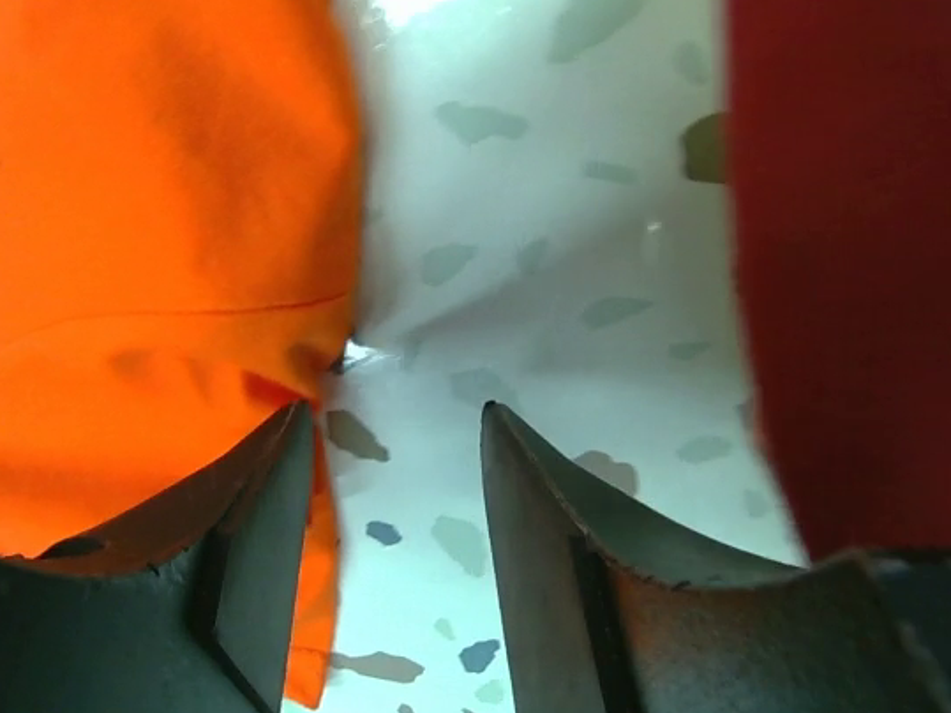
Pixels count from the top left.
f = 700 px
How much farther forward along the tool axis is the spot @ (71, 166) than the fingertips?
4.4 cm
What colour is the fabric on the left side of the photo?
The fabric on the left is bright orange.
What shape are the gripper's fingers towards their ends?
Tapered to narrow tips
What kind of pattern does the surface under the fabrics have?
It has scattered, irregular speckles like terrazzo on a pale background.
What is the lateral distance, with direction, from the gripper tips to the spot @ (71, 166)?
7.1 cm to the left
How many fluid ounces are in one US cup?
8 fluid ounces
Does reaching the dark red cloth @ (846, 166) mean moving the hand left or right?
right
